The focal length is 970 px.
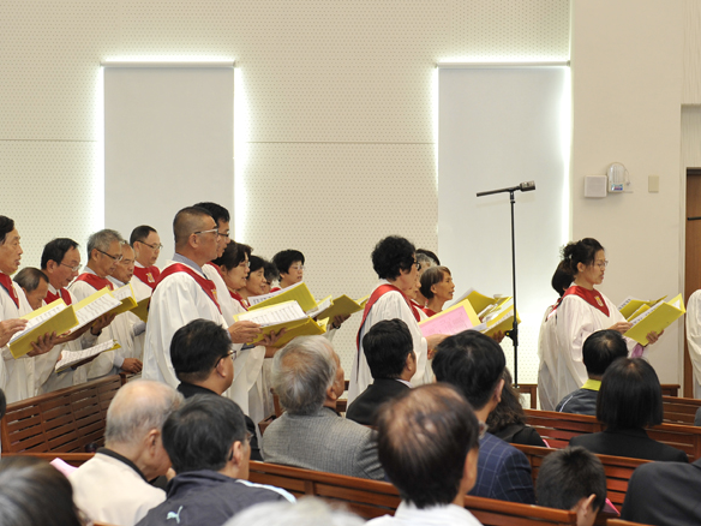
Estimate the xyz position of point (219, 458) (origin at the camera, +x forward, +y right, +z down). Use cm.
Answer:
(225, -30, 45)

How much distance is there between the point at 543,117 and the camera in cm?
763

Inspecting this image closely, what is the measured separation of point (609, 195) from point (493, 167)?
94 cm

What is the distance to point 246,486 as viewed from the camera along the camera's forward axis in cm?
214

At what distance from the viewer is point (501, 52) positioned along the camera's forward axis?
7674 mm

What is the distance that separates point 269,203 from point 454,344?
4989 millimetres

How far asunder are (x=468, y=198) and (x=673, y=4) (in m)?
2.10

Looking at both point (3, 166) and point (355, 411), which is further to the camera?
point (3, 166)

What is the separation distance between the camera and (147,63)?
7.78 meters

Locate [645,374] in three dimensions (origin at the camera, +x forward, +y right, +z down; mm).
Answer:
(2886, 888, 334)

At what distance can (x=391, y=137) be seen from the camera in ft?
25.4

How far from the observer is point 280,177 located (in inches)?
306

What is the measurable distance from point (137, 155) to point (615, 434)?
18.4ft

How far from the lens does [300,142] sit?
7769mm

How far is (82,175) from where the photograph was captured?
7830 millimetres

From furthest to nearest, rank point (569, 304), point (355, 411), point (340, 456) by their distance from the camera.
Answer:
point (569, 304) → point (355, 411) → point (340, 456)

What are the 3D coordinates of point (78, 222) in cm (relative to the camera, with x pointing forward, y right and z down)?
(782, -216, -32)

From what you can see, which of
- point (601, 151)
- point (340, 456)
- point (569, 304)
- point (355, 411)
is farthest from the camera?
point (601, 151)

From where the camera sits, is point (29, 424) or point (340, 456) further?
point (29, 424)

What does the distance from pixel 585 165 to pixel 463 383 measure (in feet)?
15.7

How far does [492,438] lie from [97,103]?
5.96 metres

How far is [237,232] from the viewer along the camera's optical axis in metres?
7.82

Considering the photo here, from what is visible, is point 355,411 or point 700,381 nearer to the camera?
point 355,411
